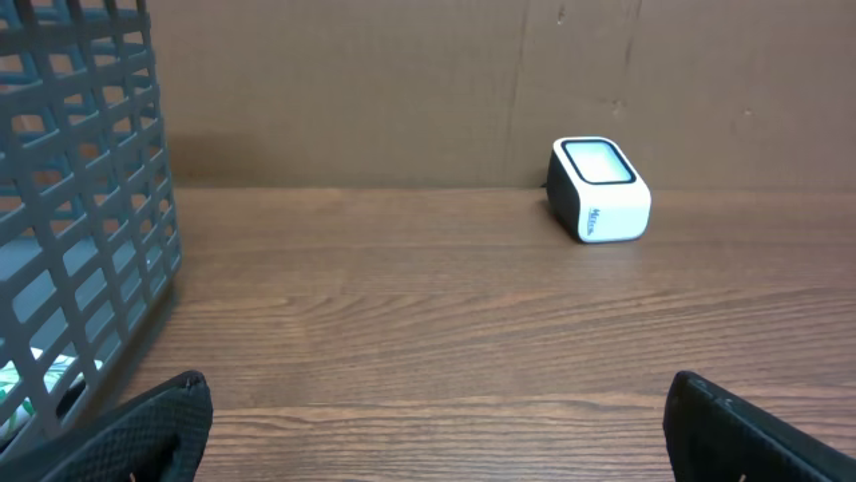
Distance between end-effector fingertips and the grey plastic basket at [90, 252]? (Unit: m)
0.253
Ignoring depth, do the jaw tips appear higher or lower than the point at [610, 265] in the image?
lower
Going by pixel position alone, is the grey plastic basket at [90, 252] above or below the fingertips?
above
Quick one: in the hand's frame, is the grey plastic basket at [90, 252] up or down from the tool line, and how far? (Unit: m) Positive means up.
-0.044
